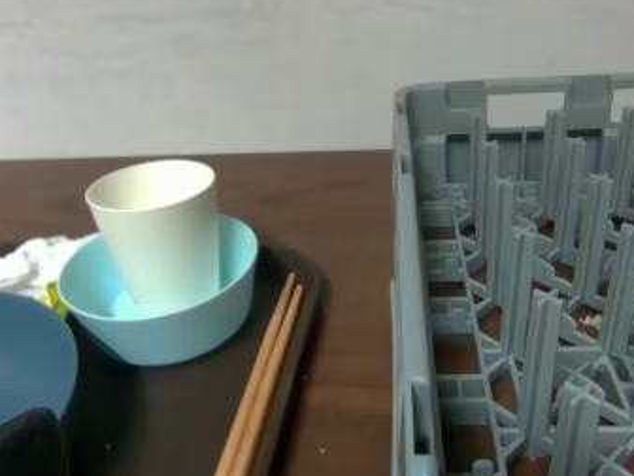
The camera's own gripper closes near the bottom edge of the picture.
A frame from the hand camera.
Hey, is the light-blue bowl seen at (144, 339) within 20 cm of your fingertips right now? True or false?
False
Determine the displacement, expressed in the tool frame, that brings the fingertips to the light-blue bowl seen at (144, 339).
Left by 11.7 cm, then down by 12.0 cm, then forward by 20.9 cm
